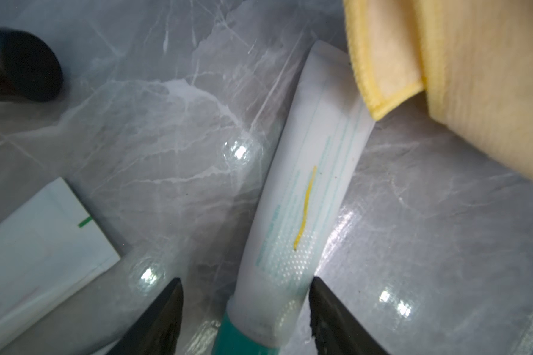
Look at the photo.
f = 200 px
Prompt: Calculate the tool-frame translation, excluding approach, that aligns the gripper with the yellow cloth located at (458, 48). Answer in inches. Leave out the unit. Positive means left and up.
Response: -3.0, 3.7

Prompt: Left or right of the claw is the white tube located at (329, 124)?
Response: right

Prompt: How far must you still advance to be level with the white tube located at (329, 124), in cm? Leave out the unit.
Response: 3.2

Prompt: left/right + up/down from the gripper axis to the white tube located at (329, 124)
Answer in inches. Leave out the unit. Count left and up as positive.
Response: -1.5, 2.6

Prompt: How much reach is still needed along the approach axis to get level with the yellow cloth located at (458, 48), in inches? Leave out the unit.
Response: 0.8

